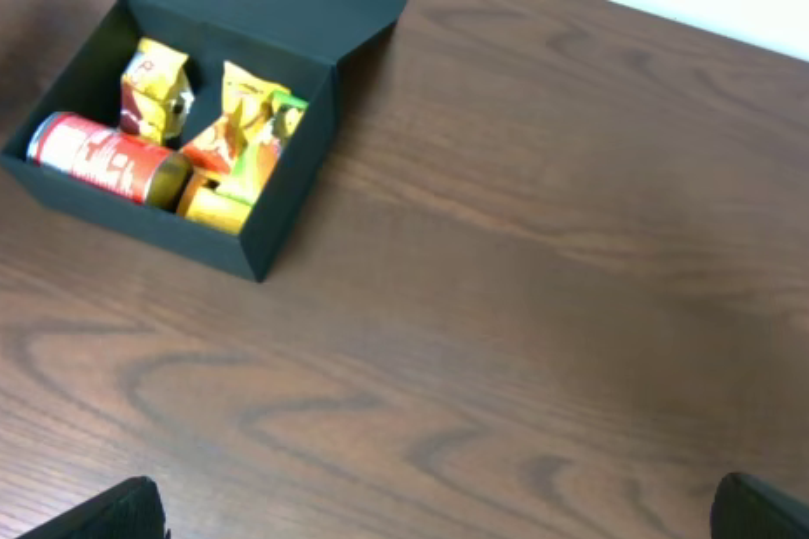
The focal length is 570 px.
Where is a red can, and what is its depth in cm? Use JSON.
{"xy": [107, 157], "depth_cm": 42.9}
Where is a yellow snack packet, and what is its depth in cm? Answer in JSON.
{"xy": [157, 95], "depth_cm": 49.7}
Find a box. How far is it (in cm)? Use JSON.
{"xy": [272, 40], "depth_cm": 47.0}
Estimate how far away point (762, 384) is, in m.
0.50
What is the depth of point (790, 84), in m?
0.64
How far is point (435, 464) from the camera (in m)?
0.44
